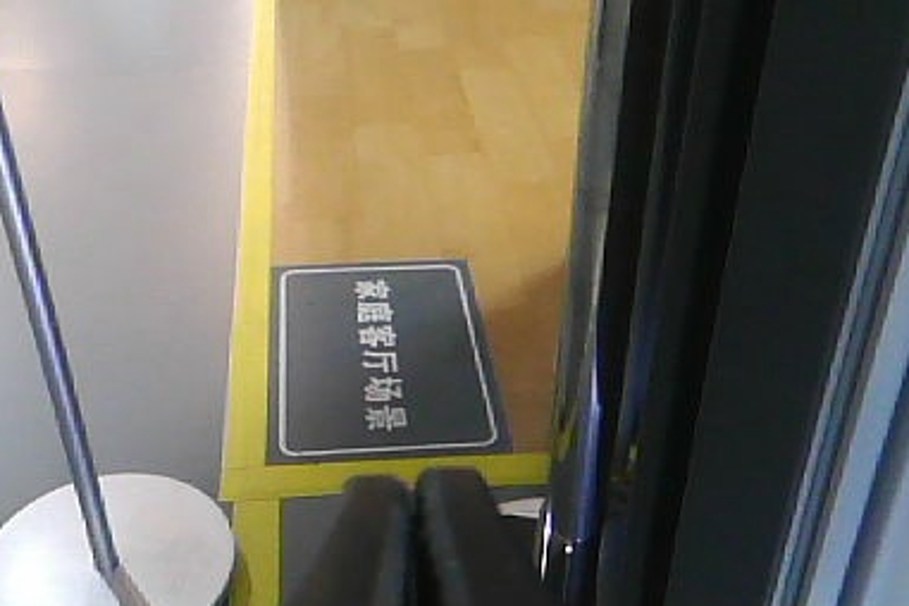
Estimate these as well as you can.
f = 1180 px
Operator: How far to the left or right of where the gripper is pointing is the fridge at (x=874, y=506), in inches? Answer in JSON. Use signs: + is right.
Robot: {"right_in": 5.3}
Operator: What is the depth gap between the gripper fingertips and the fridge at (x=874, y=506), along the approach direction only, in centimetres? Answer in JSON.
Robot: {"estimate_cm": 18.5}
